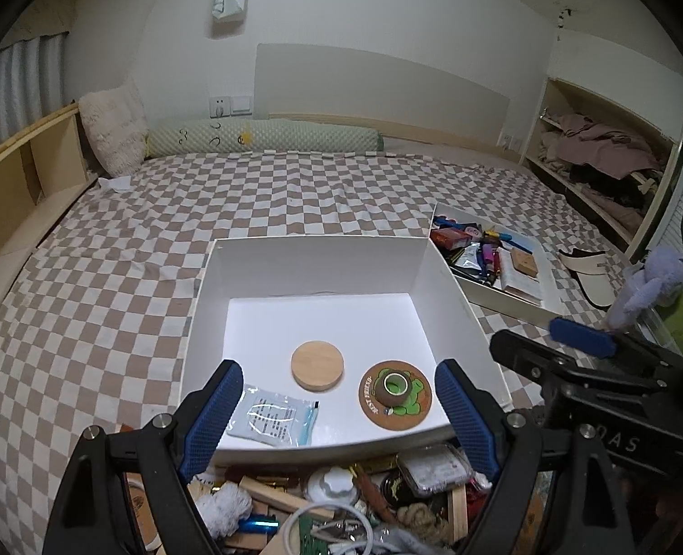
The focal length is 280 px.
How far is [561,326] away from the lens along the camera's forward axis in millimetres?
156

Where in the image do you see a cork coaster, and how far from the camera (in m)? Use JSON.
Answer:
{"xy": [412, 408], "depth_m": 0.312}

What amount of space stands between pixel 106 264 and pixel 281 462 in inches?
19.69

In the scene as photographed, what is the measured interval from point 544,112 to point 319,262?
155.1 cm

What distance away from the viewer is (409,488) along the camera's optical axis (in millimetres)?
211

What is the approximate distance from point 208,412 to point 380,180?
0.817 m

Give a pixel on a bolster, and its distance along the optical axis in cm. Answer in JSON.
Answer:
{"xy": [267, 139], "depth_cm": 86.7}

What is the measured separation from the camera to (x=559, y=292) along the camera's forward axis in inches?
20.93

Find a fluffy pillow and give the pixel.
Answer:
(113, 132)

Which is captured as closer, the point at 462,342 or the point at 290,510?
the point at 290,510

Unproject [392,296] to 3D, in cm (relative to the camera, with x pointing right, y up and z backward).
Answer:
(8.4, -3.2, -45.9)

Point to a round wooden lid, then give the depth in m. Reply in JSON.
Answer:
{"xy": [317, 366], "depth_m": 0.334}

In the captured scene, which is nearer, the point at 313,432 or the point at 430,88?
the point at 313,432

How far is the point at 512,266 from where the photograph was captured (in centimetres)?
54.0

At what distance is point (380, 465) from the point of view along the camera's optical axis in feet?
0.842

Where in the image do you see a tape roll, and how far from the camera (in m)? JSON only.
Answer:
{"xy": [394, 387], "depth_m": 0.321}

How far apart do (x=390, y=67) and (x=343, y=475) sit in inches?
47.98

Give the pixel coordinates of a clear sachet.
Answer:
(274, 420)

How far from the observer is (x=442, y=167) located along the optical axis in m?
0.954

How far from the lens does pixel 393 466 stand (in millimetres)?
256

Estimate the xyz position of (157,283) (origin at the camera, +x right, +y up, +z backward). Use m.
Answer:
(-0.321, -0.008, -0.412)

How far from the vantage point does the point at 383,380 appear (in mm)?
312

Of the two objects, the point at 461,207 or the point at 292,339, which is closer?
the point at 292,339
